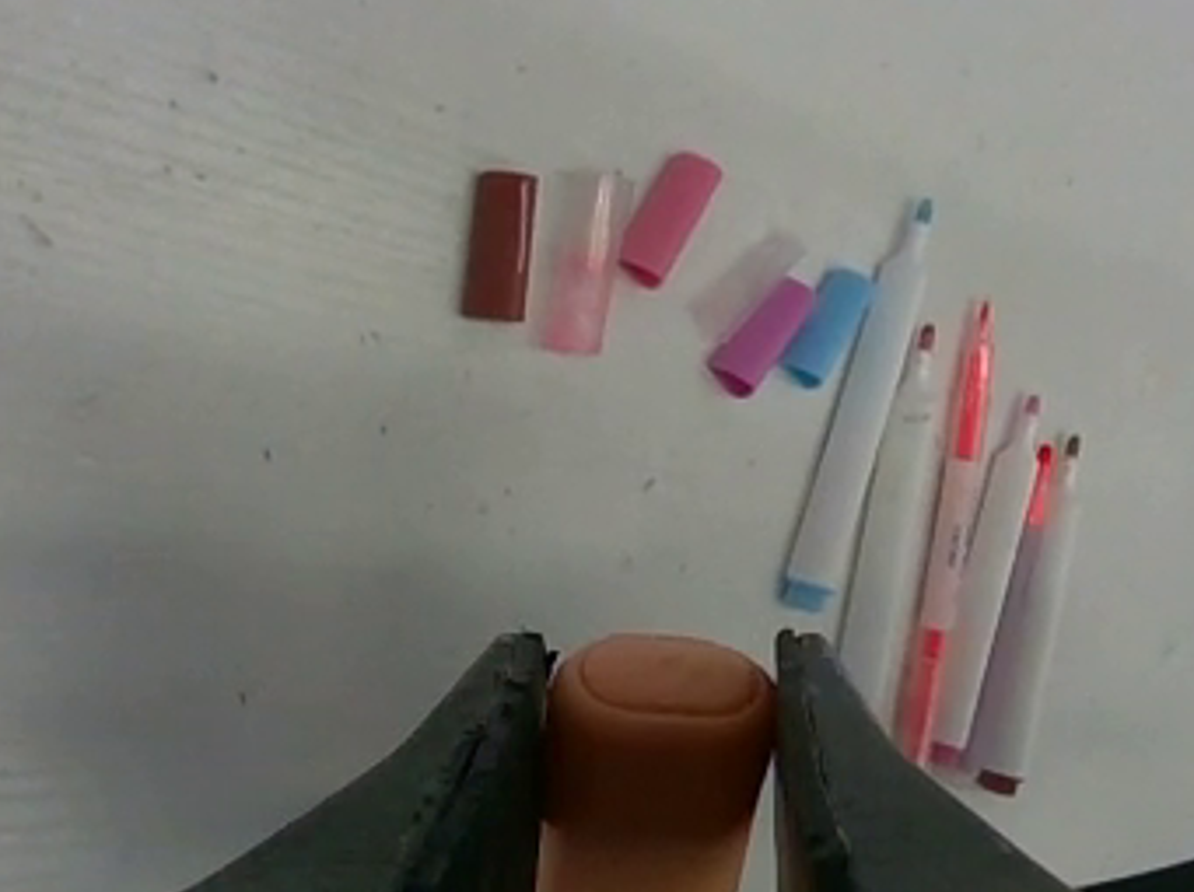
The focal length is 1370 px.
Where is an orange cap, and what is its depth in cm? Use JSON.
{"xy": [660, 722], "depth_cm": 13.9}
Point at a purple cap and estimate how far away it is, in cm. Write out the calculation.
Location: (754, 348)
Opposite edges: (723, 383), (808, 289)
Size in the image = sqrt((808 - 723)**2 + (383 - 289)**2) = 127 px
True size ~ 3.2 cm
Distance from the camera = focal length * true size / size in the image = 1370 * 3.2 / 127 = 34.5 cm
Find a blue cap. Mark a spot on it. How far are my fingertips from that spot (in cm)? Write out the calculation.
Where the fingertips would meet: at (681, 662), depth ~ 14.8 cm
Blue cap: at (842, 302), depth ~ 34.2 cm
Forward = object depth - fingertip depth = 34.2 - 14.8 = 19.4 cm
Right of the fingertips ~ 2.9 cm
Down from the fingertips ~ -5.8 cm
Distance = sqrt(forward**2 + right**2 + down**2) = sqrt(19.4**2 + 2.9**2 + (-5.8)**2) = 20.5 cm
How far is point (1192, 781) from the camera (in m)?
0.511
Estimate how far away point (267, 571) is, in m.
0.260
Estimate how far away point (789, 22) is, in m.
0.327
